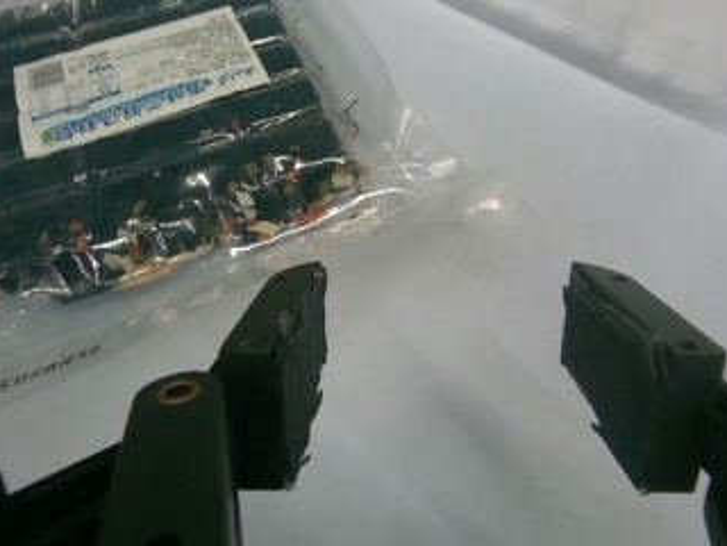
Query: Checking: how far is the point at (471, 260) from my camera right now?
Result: About 6.9 inches
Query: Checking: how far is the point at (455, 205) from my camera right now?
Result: About 7.4 inches
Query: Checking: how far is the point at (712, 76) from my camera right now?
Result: About 7.8 inches
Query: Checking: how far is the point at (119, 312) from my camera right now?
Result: About 6.9 inches
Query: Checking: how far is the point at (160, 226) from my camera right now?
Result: About 6.7 inches
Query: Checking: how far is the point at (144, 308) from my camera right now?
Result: About 6.9 inches
